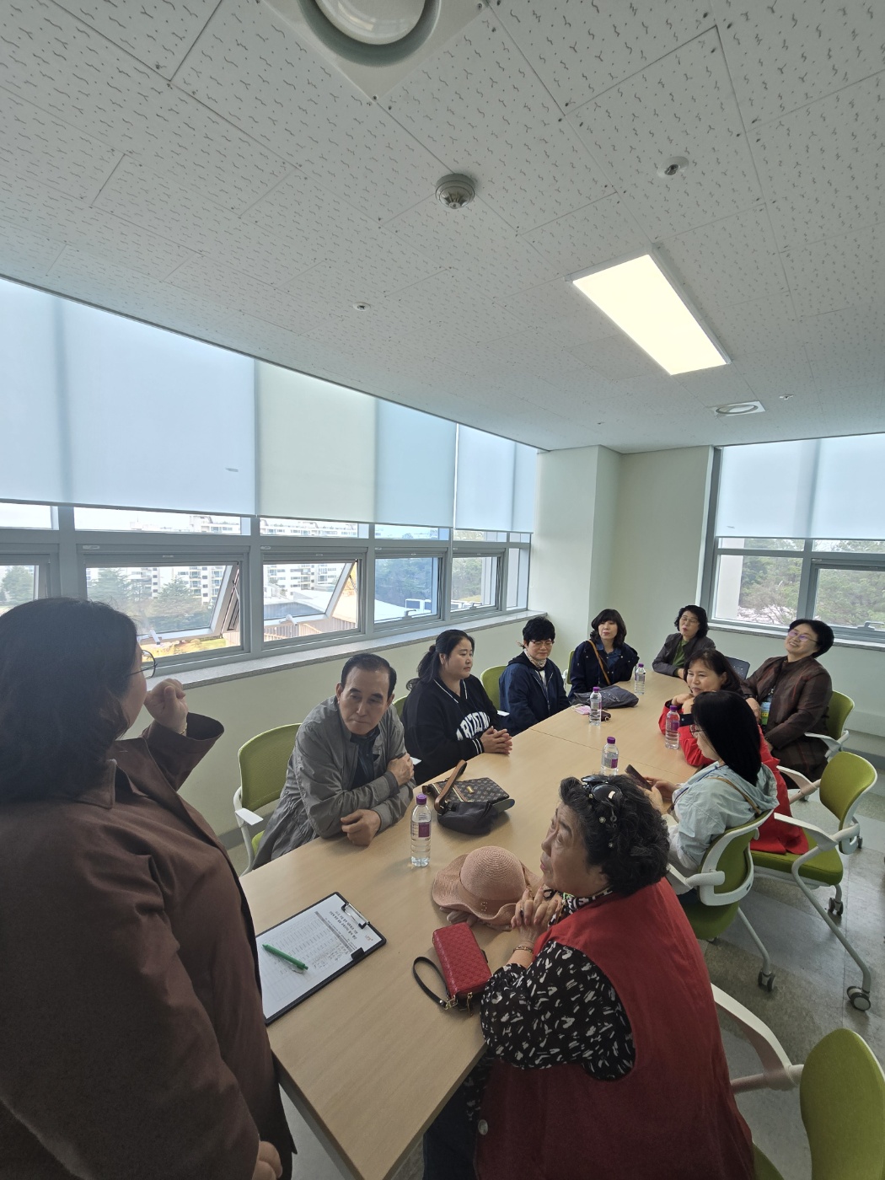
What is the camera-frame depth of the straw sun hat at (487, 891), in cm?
137.1
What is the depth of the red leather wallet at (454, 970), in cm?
116.3
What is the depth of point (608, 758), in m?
2.355
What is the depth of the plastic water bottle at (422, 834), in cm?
157.1
